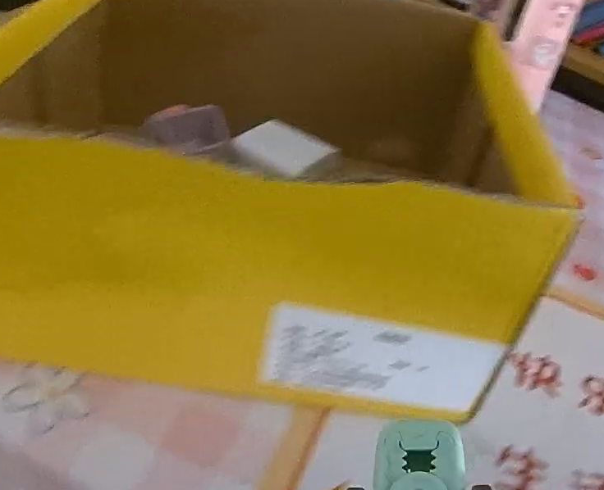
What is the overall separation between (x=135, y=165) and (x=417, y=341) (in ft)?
0.39

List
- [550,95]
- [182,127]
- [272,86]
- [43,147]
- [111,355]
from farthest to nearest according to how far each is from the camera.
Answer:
[550,95], [272,86], [182,127], [111,355], [43,147]

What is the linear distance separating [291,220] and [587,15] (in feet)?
2.01

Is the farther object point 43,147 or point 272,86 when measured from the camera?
point 272,86

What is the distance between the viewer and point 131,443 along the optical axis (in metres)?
0.22

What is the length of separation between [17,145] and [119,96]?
22.2cm

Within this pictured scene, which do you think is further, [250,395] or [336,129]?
[336,129]

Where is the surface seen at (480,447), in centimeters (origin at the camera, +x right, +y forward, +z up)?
(7.5, 24.3, -8.6)

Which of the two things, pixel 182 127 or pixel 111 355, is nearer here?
pixel 111 355

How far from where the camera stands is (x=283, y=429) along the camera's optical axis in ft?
0.78

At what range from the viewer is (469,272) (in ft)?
0.66

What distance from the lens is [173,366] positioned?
0.777ft

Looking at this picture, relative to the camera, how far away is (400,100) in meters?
0.38

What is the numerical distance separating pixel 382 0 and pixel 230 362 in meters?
0.23

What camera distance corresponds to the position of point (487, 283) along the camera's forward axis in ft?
0.66

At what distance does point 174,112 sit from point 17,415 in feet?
0.59

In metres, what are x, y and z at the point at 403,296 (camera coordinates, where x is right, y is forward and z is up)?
(0.035, 0.209, -0.018)

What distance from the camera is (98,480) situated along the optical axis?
210mm

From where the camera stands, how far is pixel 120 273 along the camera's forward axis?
0.21 m

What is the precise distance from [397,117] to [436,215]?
216mm

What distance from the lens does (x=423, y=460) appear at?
0.13 m

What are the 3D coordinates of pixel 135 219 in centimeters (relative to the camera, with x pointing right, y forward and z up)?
(-5.3, 19.3, 0.9)

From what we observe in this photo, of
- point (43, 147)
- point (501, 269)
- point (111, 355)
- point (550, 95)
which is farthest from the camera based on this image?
point (550, 95)
